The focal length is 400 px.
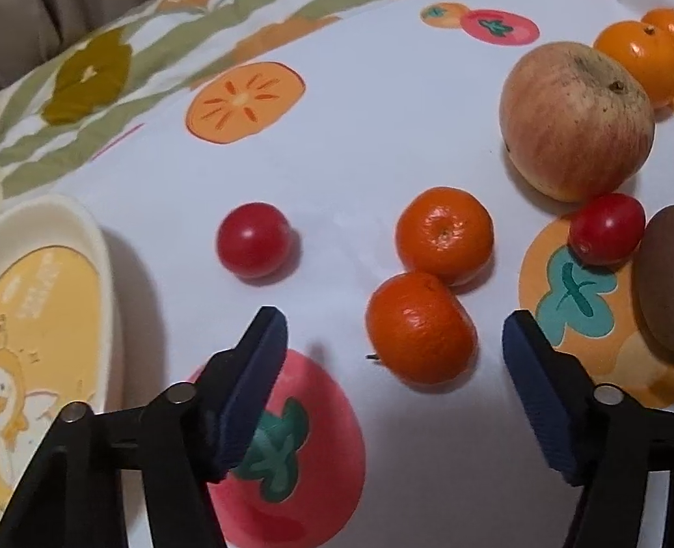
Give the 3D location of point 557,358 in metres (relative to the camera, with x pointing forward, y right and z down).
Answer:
(0.086, 0.052, 0.023)

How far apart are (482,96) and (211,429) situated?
0.216 meters

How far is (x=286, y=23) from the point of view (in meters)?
0.599

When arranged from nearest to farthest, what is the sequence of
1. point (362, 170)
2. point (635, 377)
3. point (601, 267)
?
point (635, 377) < point (601, 267) < point (362, 170)

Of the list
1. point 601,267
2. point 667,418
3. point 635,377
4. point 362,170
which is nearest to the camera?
point 667,418

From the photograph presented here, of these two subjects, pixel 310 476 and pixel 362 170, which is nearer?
pixel 310 476

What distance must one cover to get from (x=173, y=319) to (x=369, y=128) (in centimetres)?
14.0

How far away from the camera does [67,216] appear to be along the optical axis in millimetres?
180

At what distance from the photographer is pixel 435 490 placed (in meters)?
0.122

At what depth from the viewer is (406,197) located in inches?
7.10

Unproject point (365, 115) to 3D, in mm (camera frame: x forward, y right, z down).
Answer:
(212, 15, -88)

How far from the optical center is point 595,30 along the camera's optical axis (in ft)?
0.734

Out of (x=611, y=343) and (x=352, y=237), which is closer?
(x=611, y=343)

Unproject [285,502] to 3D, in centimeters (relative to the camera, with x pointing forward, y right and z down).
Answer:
(12.9, -2.1, 8.4)

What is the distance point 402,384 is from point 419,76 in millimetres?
183

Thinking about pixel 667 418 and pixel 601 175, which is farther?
pixel 601 175

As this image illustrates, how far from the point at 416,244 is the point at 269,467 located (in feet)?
0.326

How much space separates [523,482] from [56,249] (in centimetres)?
25.8

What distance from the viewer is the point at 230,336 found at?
0.164 meters

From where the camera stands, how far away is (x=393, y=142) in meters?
0.199

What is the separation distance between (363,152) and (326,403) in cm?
12.4

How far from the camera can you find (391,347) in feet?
0.395

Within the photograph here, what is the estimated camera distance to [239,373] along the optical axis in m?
0.089
